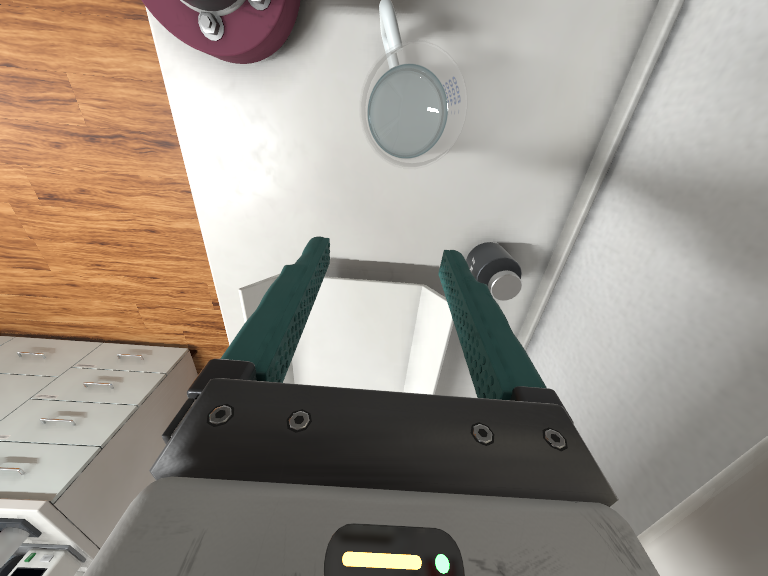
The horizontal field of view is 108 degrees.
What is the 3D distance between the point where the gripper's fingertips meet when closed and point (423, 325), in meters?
0.293

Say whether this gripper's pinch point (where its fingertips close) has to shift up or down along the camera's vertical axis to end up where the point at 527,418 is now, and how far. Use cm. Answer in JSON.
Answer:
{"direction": "down", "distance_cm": 4.8}

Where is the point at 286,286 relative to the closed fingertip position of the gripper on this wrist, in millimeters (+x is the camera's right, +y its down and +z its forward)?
(-40, 18, -55)

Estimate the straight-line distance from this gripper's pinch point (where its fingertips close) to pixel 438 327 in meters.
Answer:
0.272

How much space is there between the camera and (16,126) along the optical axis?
1.163 m

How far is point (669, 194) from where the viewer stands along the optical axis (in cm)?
29.9

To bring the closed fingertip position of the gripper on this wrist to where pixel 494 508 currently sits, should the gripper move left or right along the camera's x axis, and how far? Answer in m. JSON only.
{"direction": "right", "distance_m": 0.017}

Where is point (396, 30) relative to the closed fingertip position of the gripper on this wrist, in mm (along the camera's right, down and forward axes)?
(10, -207, 77)

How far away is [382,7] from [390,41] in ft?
0.079

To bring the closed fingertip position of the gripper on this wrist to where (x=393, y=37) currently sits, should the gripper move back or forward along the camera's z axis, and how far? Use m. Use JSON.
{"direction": "forward", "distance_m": 0.078}

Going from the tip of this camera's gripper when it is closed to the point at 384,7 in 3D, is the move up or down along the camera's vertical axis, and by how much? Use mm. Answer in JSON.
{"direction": "up", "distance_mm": 221}

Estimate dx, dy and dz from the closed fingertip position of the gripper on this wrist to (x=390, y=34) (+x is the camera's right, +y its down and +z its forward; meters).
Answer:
(0.005, -0.205, 0.078)

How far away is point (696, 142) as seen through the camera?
277 millimetres

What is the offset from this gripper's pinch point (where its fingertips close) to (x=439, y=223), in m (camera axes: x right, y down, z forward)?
(0.088, -0.085, 0.280)

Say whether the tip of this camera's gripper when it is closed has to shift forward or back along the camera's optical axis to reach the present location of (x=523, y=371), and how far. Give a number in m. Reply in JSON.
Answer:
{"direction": "back", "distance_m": 0.081}

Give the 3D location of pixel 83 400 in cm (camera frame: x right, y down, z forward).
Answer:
(-145.1, 54.3, 134.1)

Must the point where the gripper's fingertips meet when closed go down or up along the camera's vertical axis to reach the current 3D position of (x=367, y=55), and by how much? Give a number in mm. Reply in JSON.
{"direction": "up", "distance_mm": 268}

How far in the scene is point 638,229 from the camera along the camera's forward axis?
331 millimetres
